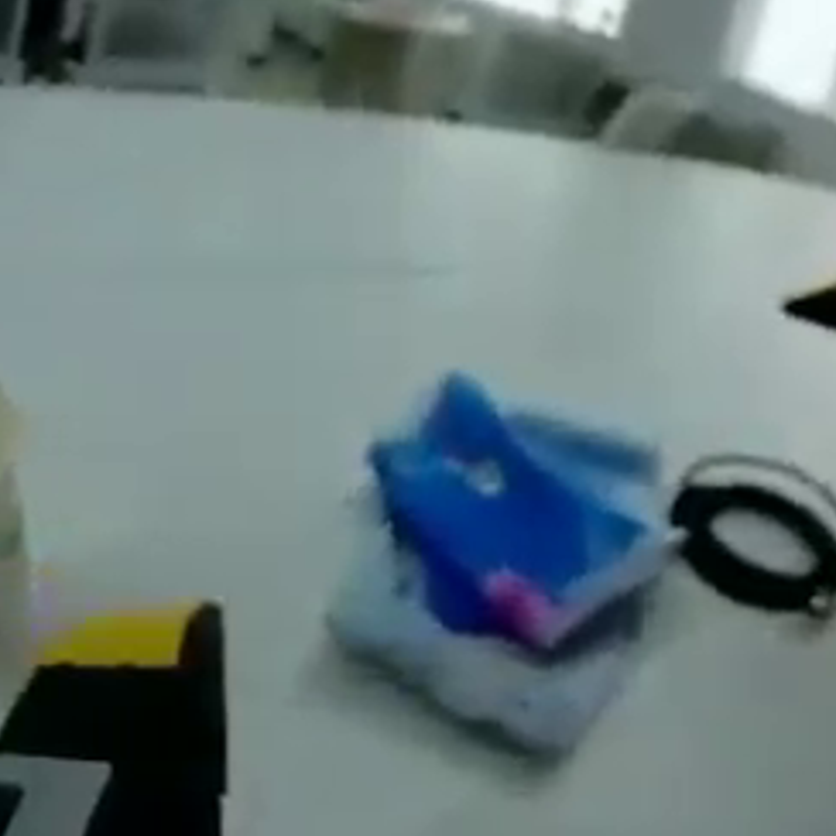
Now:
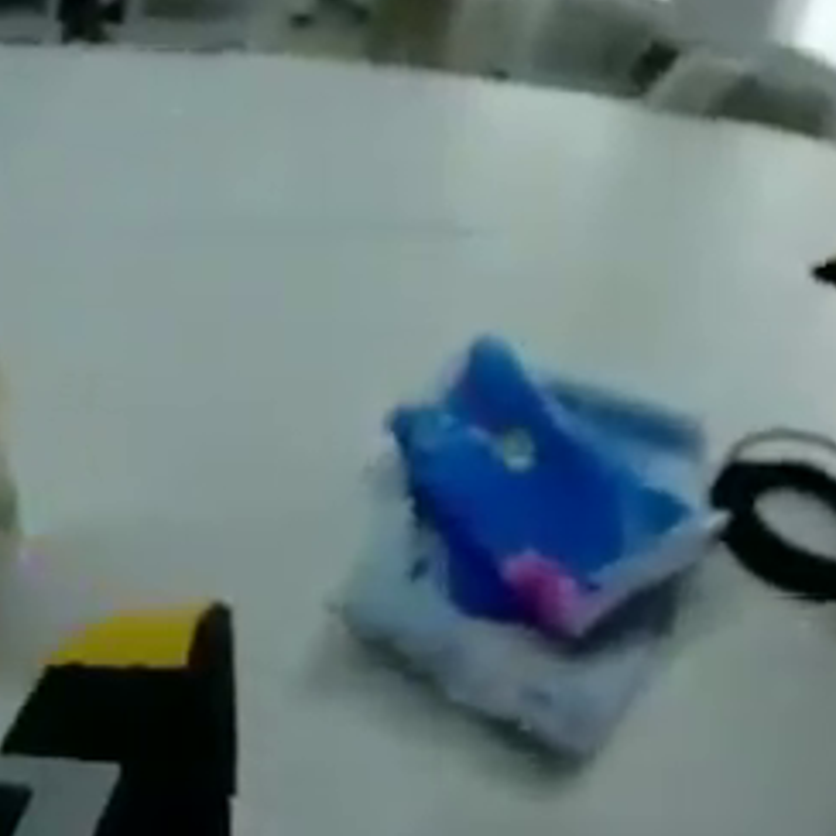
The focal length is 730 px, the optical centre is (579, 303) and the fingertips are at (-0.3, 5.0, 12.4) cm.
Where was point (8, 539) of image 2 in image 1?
[20, 567]
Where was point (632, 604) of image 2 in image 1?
[599, 616]
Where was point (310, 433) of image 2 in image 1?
[286, 466]
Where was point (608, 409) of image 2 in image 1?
[569, 438]
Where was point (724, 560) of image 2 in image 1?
[683, 573]
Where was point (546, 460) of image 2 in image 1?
[516, 486]
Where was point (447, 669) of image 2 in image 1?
[435, 679]
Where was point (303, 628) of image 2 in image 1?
[298, 642]
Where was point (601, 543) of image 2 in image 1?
[569, 561]
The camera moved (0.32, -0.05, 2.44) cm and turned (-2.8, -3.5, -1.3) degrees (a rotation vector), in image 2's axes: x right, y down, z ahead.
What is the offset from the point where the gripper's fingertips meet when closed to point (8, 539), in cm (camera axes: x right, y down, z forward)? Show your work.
Match in image 1: (20, 567)
Lens distortion: large, but it mostly cancels out here
Without the rotation = (20, 567) rotated by (2.8, 3.5, 1.3) degrees = (90, 506)
Shift in x = 90 - 8 = 82 px
Pixels from centre = 90 - 579 = -489 px
Depth = (focal length * move right - pixels from centre * move ahead) / shift = (730 * 0.32 - (-489) * 2.44) / 82 = (233.6 - (-1193.16)) / 82 = 1426.76 / 82 = 17.4 cm
Right of the camera ~ -18.7 cm
Down from the camera ~ 7.7 cm
Offset = (right, down, depth) - fingertips = (-18.7, 7.7, 17.4) - (-0.3, 5.0, 12.4) = (-18.4, 2.7, 5.0) cm
Between the fingers? no
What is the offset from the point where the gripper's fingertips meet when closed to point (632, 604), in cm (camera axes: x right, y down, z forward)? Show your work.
Match in image 1: (599, 616)
Lens distortion: too large to triangulate
Estimated depth ~ 27.3 cm
Right of the camera ~ 2.1 cm
Down from the camera ~ 12.0 cm
Offset = (right, down, depth) - fingertips = (2.1, 12.0, 27.3) - (-0.3, 5.0, 12.4) = (2.4, 7.0, 14.9) cm
Between the fingers? no
